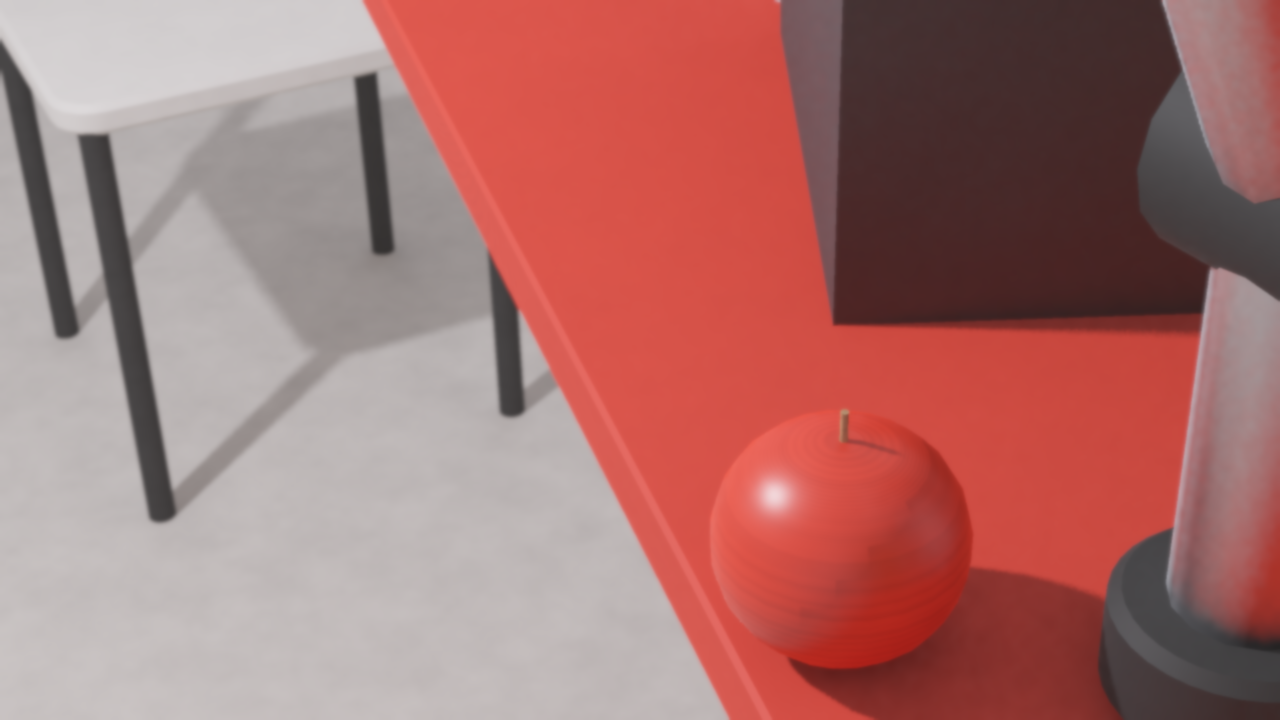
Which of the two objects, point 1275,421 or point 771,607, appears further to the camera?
point 771,607

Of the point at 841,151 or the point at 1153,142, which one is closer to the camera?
the point at 1153,142

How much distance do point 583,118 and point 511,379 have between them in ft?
4.30

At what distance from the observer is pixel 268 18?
204.7 centimetres

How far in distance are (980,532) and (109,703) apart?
1380mm

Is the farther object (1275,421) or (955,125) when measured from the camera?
(955,125)

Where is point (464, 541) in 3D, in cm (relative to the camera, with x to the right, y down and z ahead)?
(-17.1, 17.7, 212.2)

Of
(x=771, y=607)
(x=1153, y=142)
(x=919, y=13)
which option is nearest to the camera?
(x=1153, y=142)

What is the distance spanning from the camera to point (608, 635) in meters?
2.00

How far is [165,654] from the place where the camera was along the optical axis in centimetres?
199.4

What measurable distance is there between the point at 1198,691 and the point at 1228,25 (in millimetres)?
205

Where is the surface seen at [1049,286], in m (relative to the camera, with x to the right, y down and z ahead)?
(0.153, -0.027, 0.813)

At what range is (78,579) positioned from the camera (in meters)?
2.09

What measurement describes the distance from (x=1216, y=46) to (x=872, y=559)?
18.7 centimetres

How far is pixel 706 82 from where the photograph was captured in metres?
0.99

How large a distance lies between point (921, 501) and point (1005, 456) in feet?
0.43

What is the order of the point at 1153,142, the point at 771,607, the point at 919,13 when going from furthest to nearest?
the point at 919,13, the point at 771,607, the point at 1153,142

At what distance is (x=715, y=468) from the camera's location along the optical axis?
2.452ft

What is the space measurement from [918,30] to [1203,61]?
0.26 m

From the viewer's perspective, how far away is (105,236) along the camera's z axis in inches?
77.80

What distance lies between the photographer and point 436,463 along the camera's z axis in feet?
7.32

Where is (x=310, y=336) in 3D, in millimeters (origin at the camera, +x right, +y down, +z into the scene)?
(-368, -26, 2436)

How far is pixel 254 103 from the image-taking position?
2.92 m
